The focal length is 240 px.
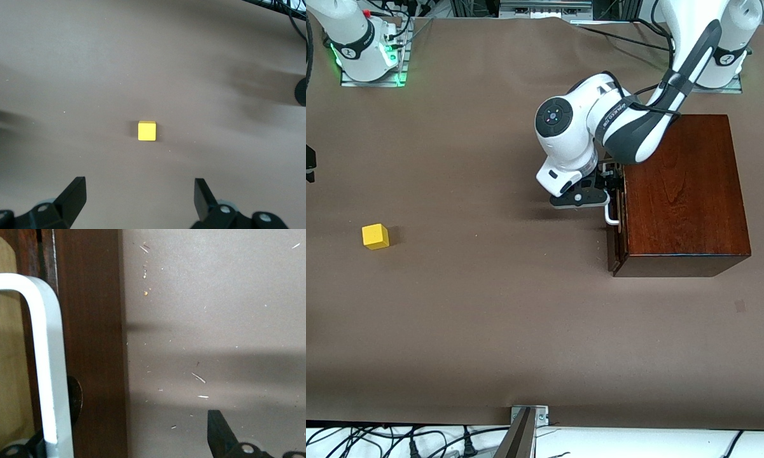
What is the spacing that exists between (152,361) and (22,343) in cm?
15.2

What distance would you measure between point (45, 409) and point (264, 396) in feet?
0.670

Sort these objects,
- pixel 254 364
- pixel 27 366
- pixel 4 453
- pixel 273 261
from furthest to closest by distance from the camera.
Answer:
pixel 254 364 → pixel 273 261 → pixel 27 366 → pixel 4 453

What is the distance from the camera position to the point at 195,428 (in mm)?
260

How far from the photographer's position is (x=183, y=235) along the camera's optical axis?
22.9 cm

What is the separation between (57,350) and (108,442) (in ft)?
0.434

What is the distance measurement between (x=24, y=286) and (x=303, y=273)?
0.220 m

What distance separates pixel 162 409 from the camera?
0.267 metres

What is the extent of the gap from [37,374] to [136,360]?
160 millimetres

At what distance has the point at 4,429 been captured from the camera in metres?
0.118

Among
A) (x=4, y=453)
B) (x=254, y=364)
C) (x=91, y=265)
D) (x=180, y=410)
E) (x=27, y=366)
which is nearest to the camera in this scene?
(x=4, y=453)

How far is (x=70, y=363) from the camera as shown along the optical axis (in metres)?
0.151

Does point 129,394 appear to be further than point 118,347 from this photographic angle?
Yes

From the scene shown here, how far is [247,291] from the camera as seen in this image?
8.74 inches

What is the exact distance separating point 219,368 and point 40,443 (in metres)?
0.179

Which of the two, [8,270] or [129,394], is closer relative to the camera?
[8,270]

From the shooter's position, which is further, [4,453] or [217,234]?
[217,234]

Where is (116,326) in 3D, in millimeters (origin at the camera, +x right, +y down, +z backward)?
(-36, -17, -235)

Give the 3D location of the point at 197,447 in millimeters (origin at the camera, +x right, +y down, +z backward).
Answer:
(50, 116, -264)

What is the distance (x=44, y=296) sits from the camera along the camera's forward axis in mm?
105

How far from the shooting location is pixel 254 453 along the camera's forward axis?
0.102m

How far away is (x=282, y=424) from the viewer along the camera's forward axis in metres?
0.235

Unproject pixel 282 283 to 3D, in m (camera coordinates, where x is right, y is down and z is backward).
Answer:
(0.117, -0.054, -0.213)
